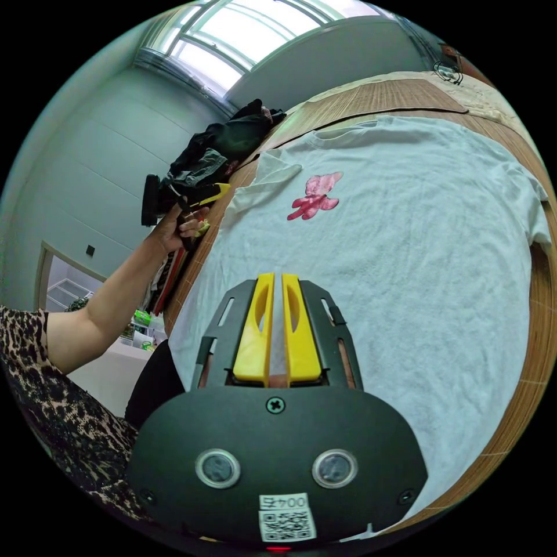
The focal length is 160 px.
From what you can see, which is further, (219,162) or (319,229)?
(219,162)

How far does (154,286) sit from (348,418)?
0.75 m

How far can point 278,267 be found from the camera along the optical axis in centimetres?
26.0

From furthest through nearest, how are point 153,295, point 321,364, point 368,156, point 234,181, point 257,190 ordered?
point 234,181 > point 153,295 > point 257,190 > point 368,156 > point 321,364

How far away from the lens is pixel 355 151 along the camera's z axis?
252 mm

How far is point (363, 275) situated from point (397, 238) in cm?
6.3

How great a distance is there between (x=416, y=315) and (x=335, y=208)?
19.1 cm

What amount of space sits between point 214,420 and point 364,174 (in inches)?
13.19

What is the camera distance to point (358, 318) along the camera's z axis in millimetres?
155

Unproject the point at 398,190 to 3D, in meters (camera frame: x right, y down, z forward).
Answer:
(0.167, -0.130, 0.170)

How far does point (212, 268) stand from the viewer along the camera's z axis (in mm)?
427

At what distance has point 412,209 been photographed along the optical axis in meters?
0.15

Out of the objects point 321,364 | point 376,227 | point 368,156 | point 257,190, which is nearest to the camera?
point 321,364

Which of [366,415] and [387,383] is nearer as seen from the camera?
[366,415]

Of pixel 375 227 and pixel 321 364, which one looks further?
pixel 375 227

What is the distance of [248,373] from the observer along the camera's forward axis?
0.06 m

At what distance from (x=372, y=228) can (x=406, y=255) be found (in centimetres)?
5.7

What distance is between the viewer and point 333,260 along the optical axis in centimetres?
20.1

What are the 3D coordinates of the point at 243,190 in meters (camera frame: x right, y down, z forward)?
(-0.108, -0.282, 0.440)

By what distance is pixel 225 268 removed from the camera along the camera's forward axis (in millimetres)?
375

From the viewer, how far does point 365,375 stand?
4.97 inches

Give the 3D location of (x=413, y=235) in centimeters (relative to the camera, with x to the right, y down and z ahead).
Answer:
(15.3, -5.5, 14.3)

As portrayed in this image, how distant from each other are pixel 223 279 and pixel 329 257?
24.9 centimetres
